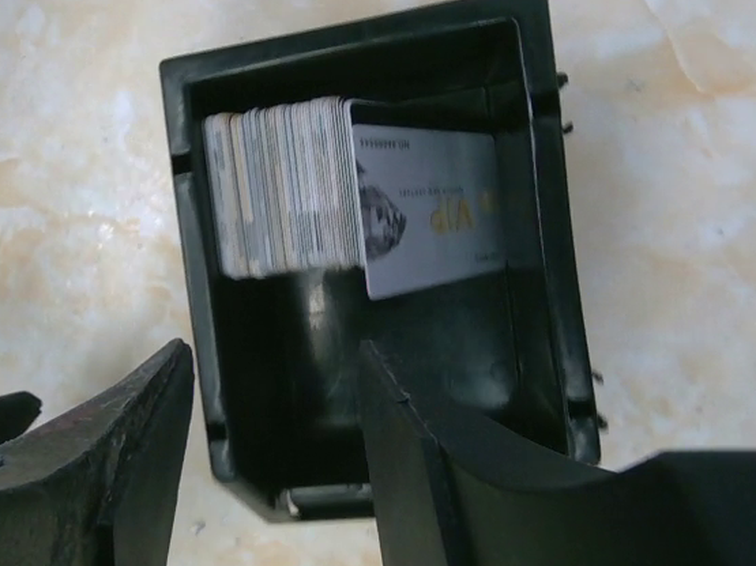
### Camera view: the black box at (354, 40) left or right of the gripper?
right

### Is the black box at (354, 40) still farther away than 0.04 metres along the line the tool tip is pointing?
yep

